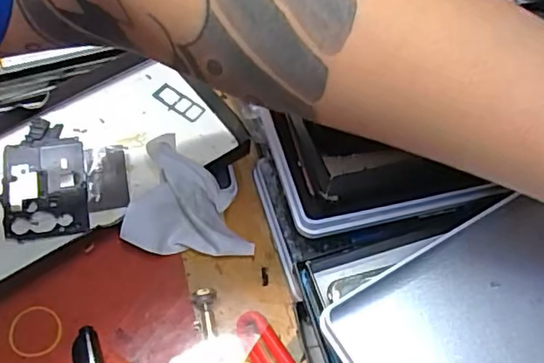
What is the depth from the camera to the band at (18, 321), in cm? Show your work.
Edge pixels: (7, 332), (63, 332)
True size across the view ≈ 3.1 cm
Apparent size = 63 - 7 = 56 px
Focal length ≈ 560 px
Depth = focal length × true size / apparent size = 560 × 3.1 / 56 = 31.0 cm
